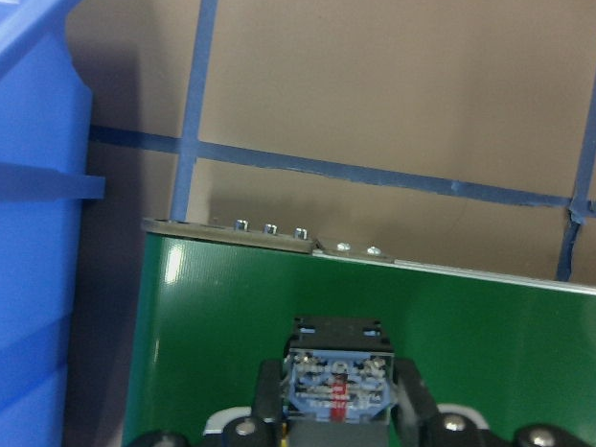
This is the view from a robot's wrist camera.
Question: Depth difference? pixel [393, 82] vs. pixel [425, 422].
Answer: 6.1 in

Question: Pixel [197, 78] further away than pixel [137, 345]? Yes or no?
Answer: Yes

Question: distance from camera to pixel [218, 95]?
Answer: 10.7 in

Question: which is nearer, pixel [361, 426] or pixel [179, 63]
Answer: Pixel [361, 426]

